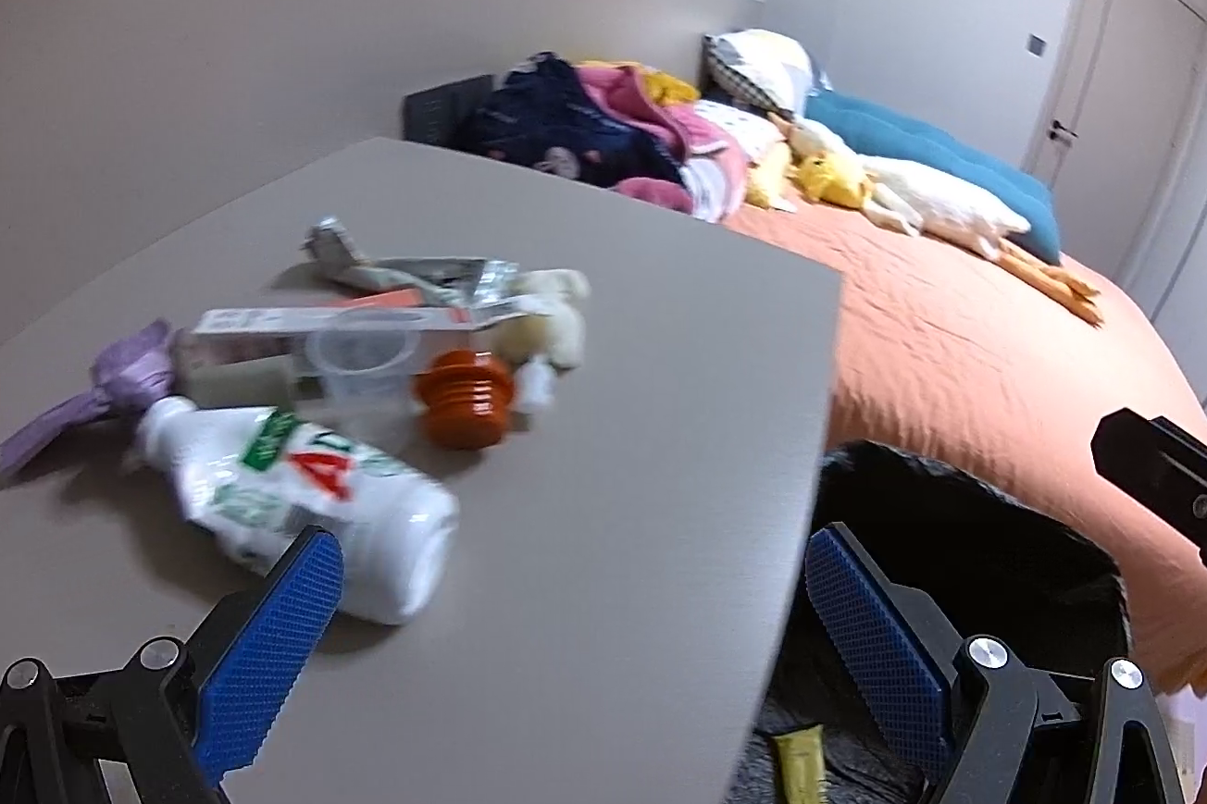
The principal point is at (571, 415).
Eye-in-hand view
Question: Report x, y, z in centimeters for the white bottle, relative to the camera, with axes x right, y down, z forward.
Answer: [-9.0, 4.2, 17.8]

